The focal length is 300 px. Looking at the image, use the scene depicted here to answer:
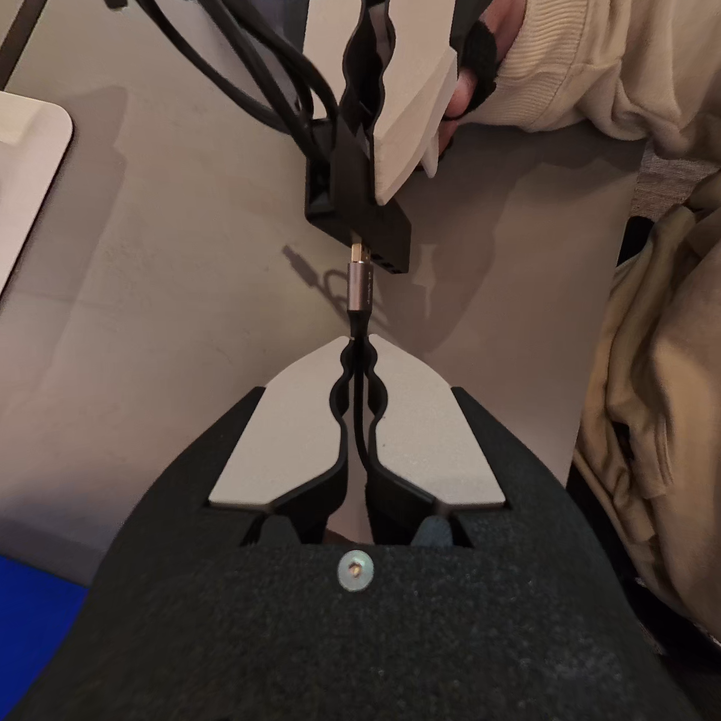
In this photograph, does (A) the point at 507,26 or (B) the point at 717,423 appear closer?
(A) the point at 507,26

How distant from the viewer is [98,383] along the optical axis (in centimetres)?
24.8

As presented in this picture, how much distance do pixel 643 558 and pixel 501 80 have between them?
1.458 ft

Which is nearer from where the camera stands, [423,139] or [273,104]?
[273,104]

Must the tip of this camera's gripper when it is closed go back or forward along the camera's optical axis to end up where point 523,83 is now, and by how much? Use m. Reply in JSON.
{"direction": "forward", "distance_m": 0.053}

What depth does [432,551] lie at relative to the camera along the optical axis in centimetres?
5.1

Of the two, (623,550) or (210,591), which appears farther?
(623,550)

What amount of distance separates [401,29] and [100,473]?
1.090ft

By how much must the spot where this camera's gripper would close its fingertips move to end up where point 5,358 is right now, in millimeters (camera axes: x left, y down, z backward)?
(300, 7, -113)

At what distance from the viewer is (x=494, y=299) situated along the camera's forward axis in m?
0.237

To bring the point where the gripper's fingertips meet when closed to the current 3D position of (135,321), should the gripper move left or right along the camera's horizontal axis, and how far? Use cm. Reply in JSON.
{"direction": "left", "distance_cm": 18.7}

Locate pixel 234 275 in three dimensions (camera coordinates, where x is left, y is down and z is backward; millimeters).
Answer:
(105, -71, -253)

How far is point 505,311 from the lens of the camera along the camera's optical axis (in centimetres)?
23.5

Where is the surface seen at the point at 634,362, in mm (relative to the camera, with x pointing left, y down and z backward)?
(-281, 2, -309)

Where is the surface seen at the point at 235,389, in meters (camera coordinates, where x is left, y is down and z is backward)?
(0.100, 0.023, -0.241)

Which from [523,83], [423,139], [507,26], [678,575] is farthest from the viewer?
[678,575]

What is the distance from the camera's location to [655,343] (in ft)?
0.906

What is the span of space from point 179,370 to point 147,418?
0.045 m

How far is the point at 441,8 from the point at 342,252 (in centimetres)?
15.1

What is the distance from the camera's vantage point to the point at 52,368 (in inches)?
9.95

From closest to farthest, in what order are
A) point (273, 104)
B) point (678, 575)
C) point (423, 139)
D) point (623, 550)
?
point (273, 104), point (423, 139), point (678, 575), point (623, 550)

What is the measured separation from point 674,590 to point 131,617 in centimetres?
48.3

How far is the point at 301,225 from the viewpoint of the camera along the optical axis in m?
0.255

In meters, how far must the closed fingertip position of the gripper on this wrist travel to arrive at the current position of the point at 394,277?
0.120

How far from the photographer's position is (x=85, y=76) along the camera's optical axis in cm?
28.8

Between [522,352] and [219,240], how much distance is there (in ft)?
0.866

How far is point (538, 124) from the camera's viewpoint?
8.91 inches
